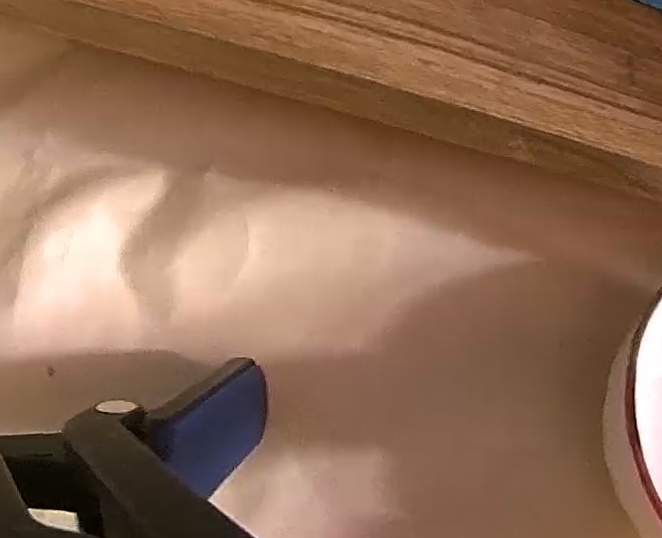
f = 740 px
Quick one: point (556, 460) nearer the lens than point (440, 16)? Answer in JSON.
Answer:
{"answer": false}
I want to know how far point (59, 77) is from the camera. (Unit: cm) No need to be exact. Answer in JSON.
Answer:
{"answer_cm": 19}
How far does the camera sit from point (257, 294) (cm)? No need to be exact. Answer in JSON.
Answer:
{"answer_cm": 17}
Tell me how far into the scene point (121, 254) sits, measured from the camera. (Unit: cm) No need to be exact. Answer in JSON.
Answer:
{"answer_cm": 17}
What's the depth of point (199, 255) in this frame (cm)? No need to be exact. Answer in JSON.
Answer:
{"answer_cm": 18}
Would you say point (395, 44) sits under 20 centimeters away from the camera? Answer in JSON.
Answer:
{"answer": true}
